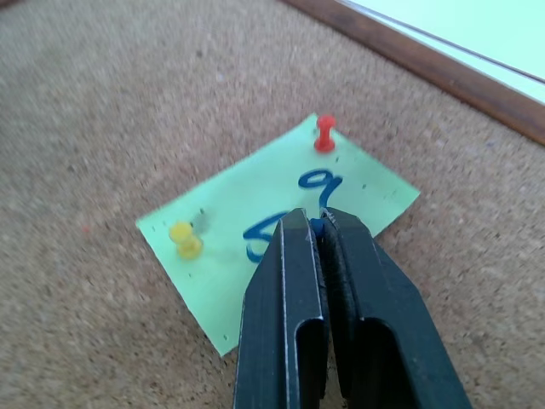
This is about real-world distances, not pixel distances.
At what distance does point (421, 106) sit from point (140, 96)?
0.119 m

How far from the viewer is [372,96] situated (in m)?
0.138

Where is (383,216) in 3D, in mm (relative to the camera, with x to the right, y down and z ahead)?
(37, 4, 108)

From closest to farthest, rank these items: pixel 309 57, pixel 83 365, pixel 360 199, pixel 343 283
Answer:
pixel 343 283 → pixel 83 365 → pixel 360 199 → pixel 309 57

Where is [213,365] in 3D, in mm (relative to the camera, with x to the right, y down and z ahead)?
(-15, 43, 89)

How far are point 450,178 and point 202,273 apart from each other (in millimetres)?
90

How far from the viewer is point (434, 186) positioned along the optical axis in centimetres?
11.5

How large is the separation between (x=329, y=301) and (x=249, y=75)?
0.111 m

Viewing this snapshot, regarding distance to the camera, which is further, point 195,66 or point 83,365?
point 195,66

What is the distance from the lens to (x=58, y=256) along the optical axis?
0.108 m

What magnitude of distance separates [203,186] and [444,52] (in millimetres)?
121

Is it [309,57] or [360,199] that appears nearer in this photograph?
[360,199]

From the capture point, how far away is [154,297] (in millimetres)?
99

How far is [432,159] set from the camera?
4.75 inches

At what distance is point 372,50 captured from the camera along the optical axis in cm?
15.4

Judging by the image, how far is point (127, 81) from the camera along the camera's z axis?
15.1 cm

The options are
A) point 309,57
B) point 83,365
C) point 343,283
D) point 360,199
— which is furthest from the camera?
point 309,57

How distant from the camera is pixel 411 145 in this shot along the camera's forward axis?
0.124 m

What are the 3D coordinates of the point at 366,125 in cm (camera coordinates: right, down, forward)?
(3.8, -3.1, 13.1)

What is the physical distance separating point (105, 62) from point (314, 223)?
134mm

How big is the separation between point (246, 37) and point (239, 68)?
0.024 metres

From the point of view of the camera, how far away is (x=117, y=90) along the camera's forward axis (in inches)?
5.83

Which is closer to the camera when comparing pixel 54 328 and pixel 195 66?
pixel 54 328
